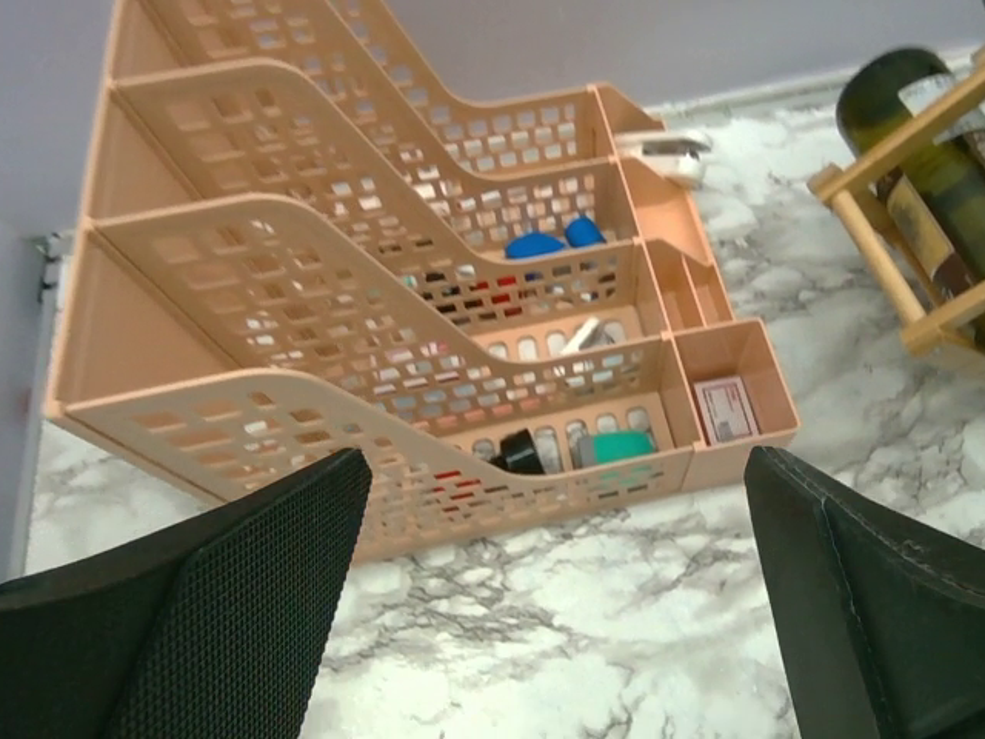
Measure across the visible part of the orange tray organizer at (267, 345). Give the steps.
Physical size ≈ 38.5 cm
Edges: (80, 211), (717, 484)
Size in the image = √((717 − 80)² + (484 − 211)²) = 693 px
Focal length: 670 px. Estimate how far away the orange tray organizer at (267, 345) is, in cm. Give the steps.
Distance = focal length × physical size / size in the image = 670 × 38.5 / 693 = 37.2 cm
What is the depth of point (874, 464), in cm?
49.2
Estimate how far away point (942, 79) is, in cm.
40.4
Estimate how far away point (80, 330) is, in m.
0.240
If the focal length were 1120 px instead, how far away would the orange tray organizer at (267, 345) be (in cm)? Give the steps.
Distance = focal length × physical size / size in the image = 1120 × 38.5 / 693 = 62.2 cm
